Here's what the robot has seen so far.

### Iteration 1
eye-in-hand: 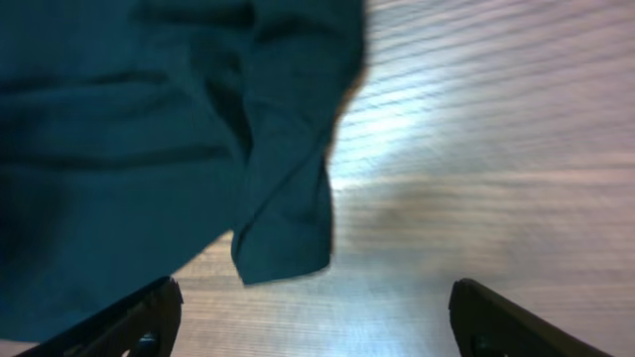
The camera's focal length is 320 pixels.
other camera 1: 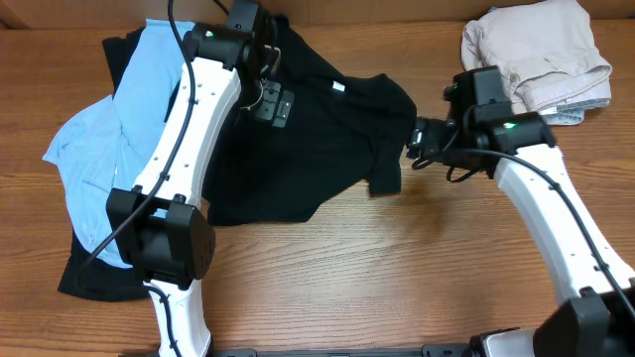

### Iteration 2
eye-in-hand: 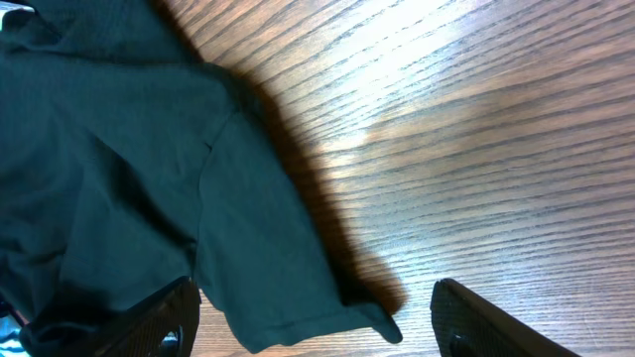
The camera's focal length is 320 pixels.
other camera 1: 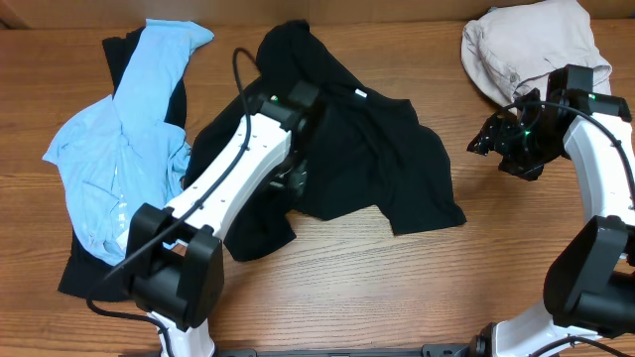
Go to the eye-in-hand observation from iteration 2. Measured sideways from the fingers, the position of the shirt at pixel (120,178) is 15.4 cm left.
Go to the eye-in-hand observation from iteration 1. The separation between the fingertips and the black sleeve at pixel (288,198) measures 15.8 cm.
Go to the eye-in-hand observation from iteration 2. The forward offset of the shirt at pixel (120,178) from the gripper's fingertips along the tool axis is 15.6 cm.
